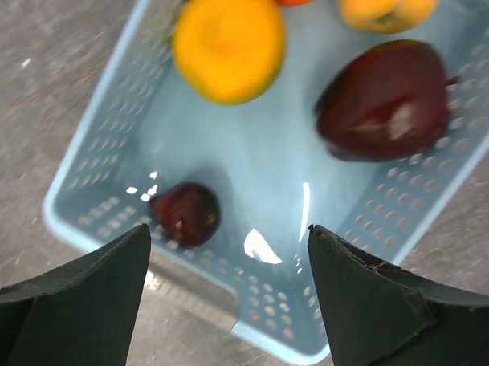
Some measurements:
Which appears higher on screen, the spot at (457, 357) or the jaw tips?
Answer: In the photo, the jaw tips appear higher than the spot at (457, 357).
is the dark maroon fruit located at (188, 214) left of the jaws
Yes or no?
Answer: Yes.
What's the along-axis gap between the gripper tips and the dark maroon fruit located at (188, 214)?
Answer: It's 5.3 cm.
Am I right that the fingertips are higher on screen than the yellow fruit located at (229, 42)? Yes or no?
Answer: No.
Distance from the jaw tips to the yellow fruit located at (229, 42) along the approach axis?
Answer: Roughly 11.2 cm ahead of the tips.
